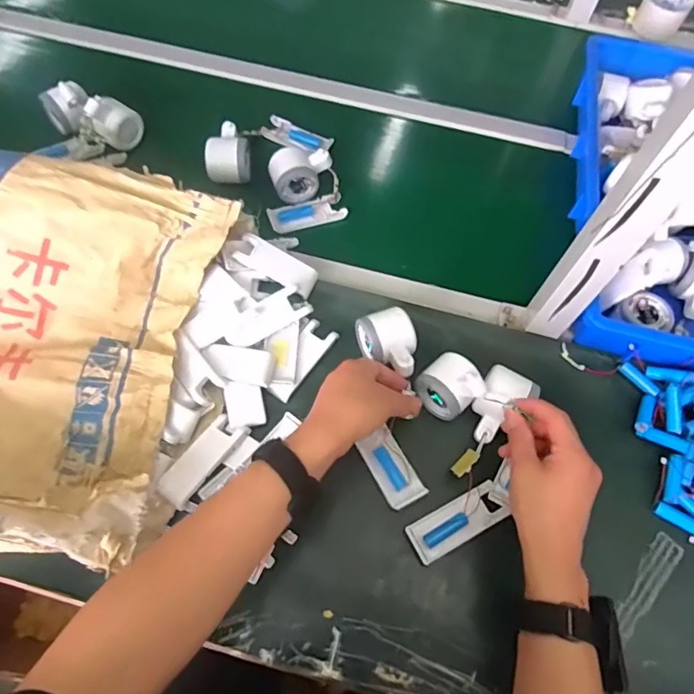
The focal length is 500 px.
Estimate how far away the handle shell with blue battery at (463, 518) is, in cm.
50.1
